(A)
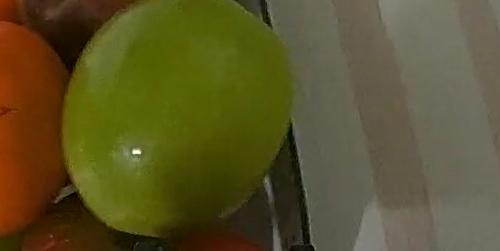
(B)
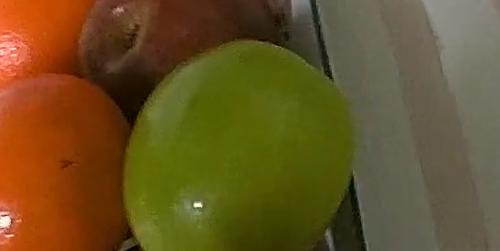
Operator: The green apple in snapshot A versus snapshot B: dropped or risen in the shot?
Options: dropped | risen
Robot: risen
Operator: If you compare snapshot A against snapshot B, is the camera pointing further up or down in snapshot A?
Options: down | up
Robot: down
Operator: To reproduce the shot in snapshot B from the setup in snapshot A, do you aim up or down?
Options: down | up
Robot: up
